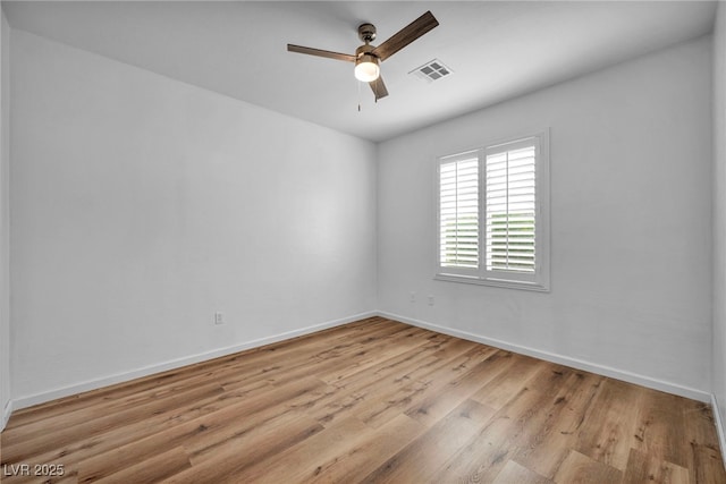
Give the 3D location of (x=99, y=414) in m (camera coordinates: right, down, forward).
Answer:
(-1.85, 1.21, 2.19)

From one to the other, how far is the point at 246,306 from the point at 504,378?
2668mm

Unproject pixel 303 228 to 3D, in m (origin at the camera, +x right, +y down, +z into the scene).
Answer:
(-0.76, -0.17, 3.98)

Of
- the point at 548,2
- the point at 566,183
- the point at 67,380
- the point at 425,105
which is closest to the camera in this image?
the point at 548,2

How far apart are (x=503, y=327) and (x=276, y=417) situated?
2521mm

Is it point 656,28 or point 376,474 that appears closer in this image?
point 376,474

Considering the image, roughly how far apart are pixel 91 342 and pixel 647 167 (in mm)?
4745

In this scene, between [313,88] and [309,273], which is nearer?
[313,88]

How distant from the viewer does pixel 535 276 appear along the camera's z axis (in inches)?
125

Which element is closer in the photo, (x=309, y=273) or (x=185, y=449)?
(x=185, y=449)

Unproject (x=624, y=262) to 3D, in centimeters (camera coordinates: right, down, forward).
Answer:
(223, 17, 266)

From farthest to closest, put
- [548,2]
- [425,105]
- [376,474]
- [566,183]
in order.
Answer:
1. [425,105]
2. [566,183]
3. [548,2]
4. [376,474]

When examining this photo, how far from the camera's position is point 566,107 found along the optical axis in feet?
9.72

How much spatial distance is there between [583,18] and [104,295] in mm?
4175

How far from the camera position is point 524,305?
3281 millimetres

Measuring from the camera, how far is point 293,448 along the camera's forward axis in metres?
1.84

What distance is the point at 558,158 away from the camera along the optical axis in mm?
3021

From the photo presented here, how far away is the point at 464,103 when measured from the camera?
3.44m

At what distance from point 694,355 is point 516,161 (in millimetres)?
2135

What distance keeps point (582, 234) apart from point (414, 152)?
7.54 ft

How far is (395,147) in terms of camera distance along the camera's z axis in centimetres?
462

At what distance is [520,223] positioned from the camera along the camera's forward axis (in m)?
3.25

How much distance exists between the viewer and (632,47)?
245 centimetres
